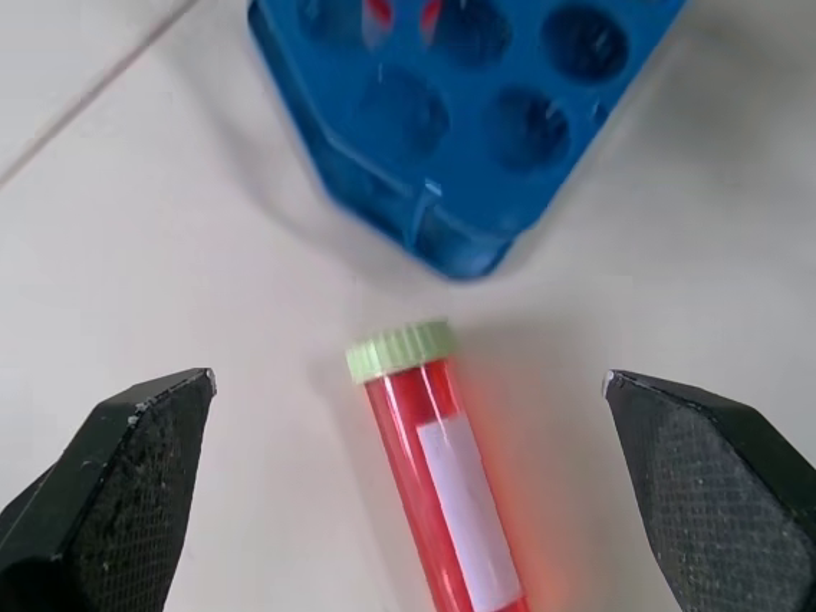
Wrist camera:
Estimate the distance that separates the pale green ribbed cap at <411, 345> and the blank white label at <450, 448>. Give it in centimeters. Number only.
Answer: 3.3
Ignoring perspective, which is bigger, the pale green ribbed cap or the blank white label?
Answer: blank white label
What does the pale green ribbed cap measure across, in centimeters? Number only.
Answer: 1.4
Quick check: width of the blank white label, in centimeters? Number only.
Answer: 1.6
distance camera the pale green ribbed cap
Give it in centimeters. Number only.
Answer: 17.5
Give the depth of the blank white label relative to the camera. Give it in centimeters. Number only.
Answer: 16.7
